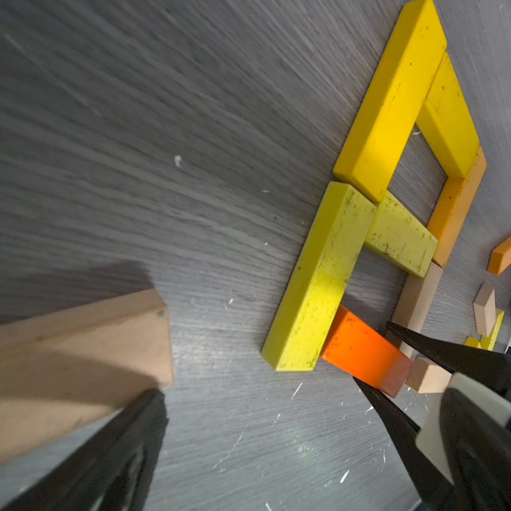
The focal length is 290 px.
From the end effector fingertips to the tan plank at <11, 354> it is 7.7cm.
